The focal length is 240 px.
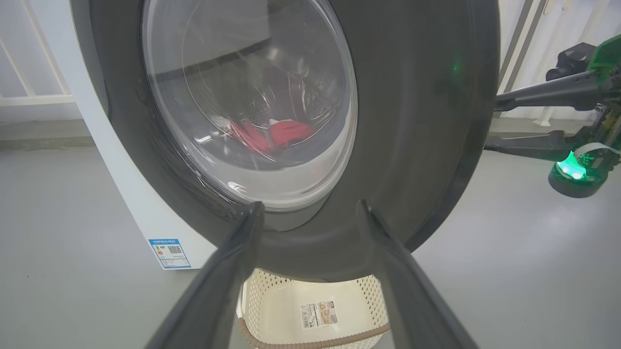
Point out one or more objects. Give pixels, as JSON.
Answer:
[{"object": "white railing", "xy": [33, 100]}]

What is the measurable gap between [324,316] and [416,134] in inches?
18.75

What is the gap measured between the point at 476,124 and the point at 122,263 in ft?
2.67

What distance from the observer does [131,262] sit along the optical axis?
0.61m

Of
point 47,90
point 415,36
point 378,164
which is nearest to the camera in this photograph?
point 415,36

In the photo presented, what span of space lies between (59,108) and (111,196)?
2.079 feet

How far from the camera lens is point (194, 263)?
56.8cm

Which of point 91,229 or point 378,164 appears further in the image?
point 91,229

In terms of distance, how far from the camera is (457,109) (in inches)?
5.79

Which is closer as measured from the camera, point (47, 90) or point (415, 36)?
point (415, 36)

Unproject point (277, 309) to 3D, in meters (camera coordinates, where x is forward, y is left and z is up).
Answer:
(0.515, 0.070, -0.306)

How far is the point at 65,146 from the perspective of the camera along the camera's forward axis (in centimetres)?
105.2

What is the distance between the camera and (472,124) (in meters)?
0.15

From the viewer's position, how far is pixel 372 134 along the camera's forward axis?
0.613 ft

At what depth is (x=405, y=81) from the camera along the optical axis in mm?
155

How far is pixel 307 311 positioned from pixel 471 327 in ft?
1.14

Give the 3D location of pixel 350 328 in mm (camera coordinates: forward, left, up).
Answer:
(478, -83, -325)

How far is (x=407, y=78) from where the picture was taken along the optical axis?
0.15 m
